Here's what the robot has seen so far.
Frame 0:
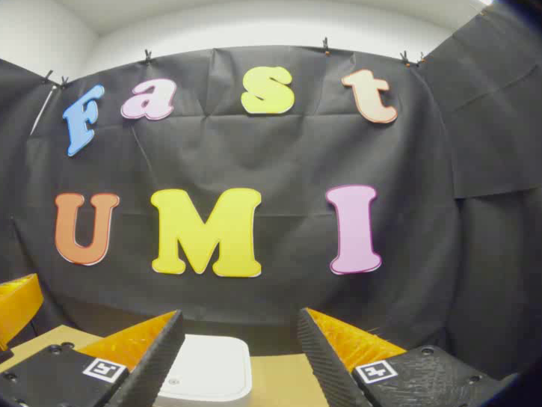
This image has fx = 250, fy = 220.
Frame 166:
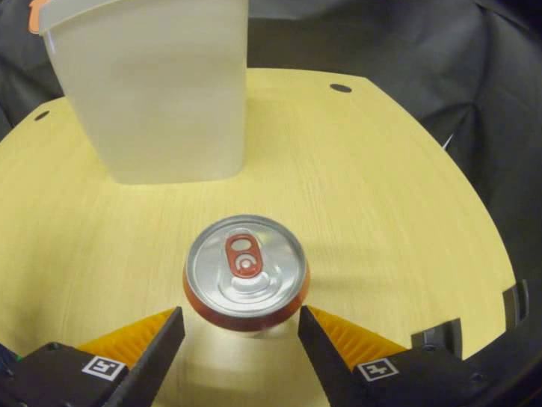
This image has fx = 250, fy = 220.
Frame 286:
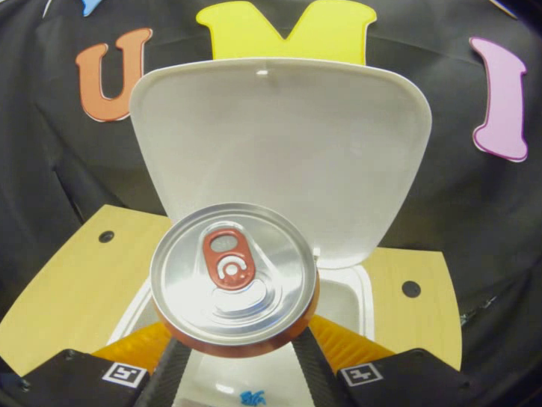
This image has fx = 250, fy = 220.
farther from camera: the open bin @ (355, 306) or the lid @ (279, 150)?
The open bin
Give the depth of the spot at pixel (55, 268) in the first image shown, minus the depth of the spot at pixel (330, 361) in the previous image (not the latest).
20 in
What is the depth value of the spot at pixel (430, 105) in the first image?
29 in
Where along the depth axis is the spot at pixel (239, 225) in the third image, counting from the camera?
4 in
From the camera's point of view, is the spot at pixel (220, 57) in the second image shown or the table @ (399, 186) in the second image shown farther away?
The table @ (399, 186) in the second image shown
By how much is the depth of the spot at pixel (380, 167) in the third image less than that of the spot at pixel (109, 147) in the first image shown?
23 in
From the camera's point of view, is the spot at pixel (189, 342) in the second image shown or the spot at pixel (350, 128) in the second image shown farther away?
The spot at pixel (350, 128) in the second image shown
